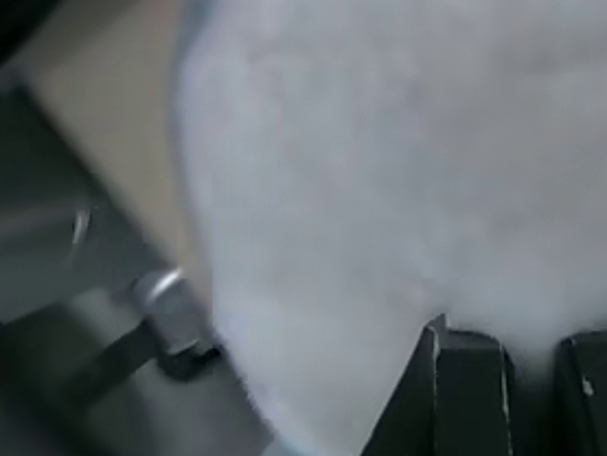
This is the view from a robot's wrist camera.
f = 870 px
<question>The surface at (349, 279) or the surface at (119, 402), farther from camera?
A: the surface at (119, 402)
B: the surface at (349, 279)</question>
<answer>A</answer>
<question>distance camera the surface at (88, 422)
A: 0.889 meters
B: 0.476 meters</question>
<answer>A</answer>
<question>Does the surface at (158, 430) sit beyond the 2 meters mark from the camera?
A: No
B: Yes</question>
<answer>A</answer>
<question>Guess how far the surface at (327, 389) is from the lens.
A: 0.264 meters
B: 0.098 meters
C: 0.161 meters
D: 0.059 meters</question>
<answer>B</answer>
<question>how far apart the surface at (88, 422) and the surface at (323, 165)
A: 0.574 meters
B: 0.847 meters</question>
<answer>B</answer>
<question>what depth is the surface at (520, 382) at
A: 0.169 meters
B: 0.082 meters</question>
<answer>B</answer>
